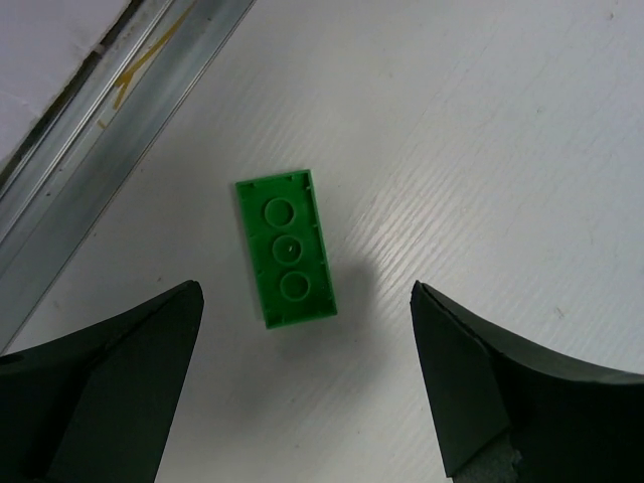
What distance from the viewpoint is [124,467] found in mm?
93

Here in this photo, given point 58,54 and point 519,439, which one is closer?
point 519,439

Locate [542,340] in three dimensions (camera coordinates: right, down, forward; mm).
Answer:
(109, 46, 194)

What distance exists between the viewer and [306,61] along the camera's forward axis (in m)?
0.172

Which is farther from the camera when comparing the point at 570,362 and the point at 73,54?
the point at 73,54

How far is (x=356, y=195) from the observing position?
17.9cm

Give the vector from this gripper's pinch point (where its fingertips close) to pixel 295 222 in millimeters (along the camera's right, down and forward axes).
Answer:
(-5, -27, 20)

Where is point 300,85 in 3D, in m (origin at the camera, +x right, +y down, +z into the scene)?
(-0.010, -0.072, 0.173)

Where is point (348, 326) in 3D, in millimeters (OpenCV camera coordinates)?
(12, 37, 184)

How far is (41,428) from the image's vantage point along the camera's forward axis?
65 mm

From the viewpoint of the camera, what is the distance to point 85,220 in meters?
0.172

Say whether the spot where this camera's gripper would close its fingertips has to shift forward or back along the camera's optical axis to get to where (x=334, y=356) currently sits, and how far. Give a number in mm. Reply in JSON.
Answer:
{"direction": "forward", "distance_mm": 36}

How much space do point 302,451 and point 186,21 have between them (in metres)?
0.204

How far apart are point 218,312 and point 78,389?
0.104m

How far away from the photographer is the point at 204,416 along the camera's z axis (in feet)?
0.598

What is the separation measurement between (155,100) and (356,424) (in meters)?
0.175

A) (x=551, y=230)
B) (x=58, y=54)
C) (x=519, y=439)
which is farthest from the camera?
(x=551, y=230)

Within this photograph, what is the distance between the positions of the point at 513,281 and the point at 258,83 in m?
0.150

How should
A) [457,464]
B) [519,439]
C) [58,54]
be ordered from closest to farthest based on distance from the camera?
[519,439]
[457,464]
[58,54]

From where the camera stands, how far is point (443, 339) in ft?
0.365

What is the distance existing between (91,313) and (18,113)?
0.088m

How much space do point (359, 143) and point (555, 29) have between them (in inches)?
4.17

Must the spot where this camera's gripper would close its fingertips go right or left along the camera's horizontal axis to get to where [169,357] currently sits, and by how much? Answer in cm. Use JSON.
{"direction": "left", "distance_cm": 4.0}

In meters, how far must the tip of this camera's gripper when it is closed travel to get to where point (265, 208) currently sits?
0.042

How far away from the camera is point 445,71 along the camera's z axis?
178mm

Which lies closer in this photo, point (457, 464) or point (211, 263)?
point (457, 464)

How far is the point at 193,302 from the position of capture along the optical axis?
0.141 metres
